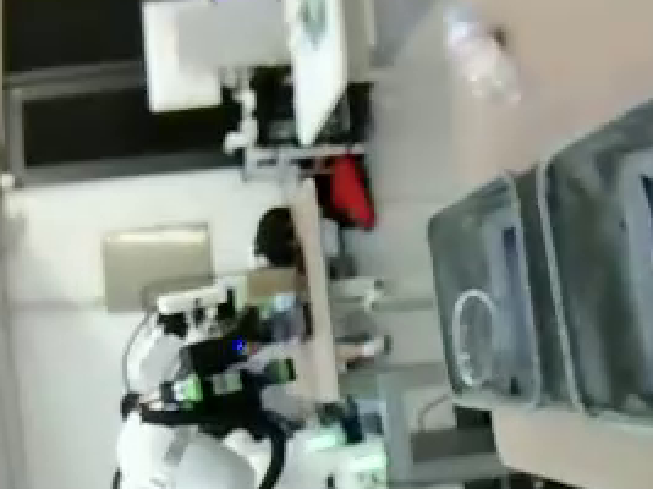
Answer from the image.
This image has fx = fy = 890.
[INFO] the bottle near <480, 57> depth from viewpoint: 0.97 m.
[INFO] deeper of the surface at <360, 248> and the surface at <245, 380>: The surface at <360, 248>.
[INFO] the surface at <629, 333> range from camera: 0.70 m.
[INFO] depth at the surface at <130, 40>: 5.98 m.
